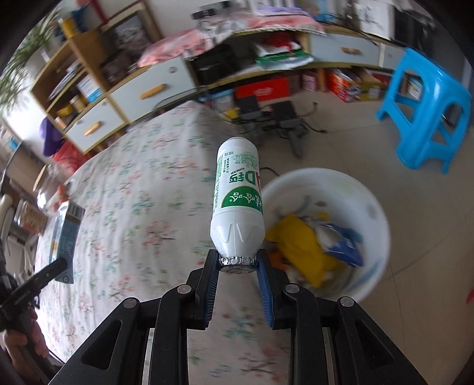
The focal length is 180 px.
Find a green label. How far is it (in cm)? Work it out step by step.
Position in the image: (242, 195)
Endpoints: (225, 195), (261, 200)
Size in pixels = sqrt((261 - 225)^2 + (200 - 195)^2) = 36 px
True size: about 2.5 cm
Depth = focal length * true size / size in pixels = 180 * 2.5 / 36 = 12.5 cm
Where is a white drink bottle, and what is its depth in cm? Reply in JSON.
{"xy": [237, 227], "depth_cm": 11.2}
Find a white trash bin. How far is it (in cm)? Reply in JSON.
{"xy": [305, 191], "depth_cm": 26.8}
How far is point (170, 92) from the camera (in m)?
0.64
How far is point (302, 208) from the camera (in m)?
0.31
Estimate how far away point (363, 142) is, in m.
0.59
